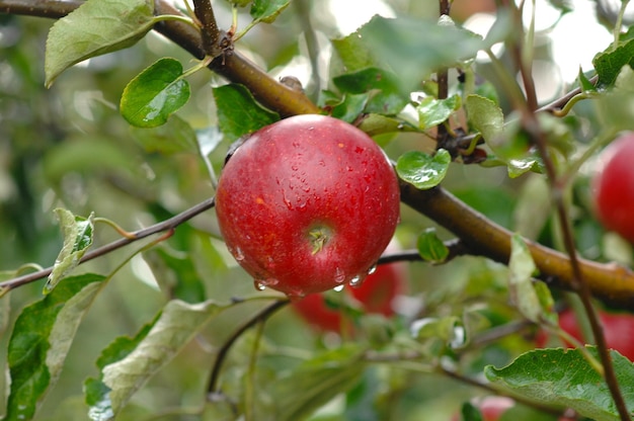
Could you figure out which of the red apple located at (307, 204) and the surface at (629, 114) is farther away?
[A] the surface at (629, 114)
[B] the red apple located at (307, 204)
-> [B]
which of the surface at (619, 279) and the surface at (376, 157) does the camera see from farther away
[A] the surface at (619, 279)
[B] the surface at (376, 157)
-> [A]
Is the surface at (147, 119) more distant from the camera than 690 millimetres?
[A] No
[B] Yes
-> [A]
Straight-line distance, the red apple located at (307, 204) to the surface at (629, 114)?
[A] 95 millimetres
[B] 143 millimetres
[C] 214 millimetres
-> [B]
